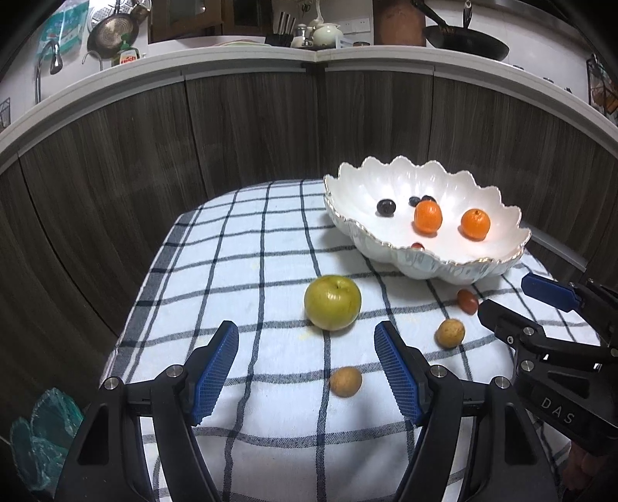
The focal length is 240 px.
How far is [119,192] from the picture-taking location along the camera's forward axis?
1.184 feet

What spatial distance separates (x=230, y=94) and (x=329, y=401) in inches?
24.56

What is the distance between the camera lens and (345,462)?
4.42 inches

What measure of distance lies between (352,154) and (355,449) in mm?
759

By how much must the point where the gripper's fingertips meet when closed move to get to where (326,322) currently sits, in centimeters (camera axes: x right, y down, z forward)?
(1.7, 1.2, 5.1)

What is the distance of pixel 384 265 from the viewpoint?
263 millimetres

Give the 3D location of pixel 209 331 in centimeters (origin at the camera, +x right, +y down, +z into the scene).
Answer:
(-9.0, 6.4, 20.2)

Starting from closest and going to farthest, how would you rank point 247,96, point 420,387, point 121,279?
point 420,387, point 121,279, point 247,96

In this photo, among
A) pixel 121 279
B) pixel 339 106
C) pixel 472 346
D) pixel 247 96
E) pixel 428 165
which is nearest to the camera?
pixel 472 346

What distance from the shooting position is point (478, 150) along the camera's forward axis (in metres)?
0.427

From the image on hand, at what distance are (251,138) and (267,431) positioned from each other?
24.83 inches

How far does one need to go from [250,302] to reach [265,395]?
9.7 centimetres

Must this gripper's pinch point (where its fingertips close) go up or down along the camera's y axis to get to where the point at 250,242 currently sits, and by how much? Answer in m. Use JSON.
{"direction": "up", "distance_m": 0.062}

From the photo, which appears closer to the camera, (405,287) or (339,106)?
(405,287)

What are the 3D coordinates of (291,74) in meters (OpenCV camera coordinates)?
(-0.041, -0.557, 0.540)

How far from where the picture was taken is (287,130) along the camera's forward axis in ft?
2.092

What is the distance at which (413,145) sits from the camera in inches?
21.55

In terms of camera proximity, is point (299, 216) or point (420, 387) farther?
point (299, 216)

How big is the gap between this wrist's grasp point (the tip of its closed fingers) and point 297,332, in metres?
0.076

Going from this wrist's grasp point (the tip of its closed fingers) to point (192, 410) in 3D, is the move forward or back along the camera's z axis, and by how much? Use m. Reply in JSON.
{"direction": "back", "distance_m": 0.071}

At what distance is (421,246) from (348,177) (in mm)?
157

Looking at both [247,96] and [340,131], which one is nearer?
[247,96]

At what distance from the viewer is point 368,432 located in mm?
129

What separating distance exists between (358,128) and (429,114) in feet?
0.762

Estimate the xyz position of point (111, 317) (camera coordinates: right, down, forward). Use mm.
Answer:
(-482, 138, 431)

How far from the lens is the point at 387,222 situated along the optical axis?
32.3cm

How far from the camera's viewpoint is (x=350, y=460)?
4.46 inches
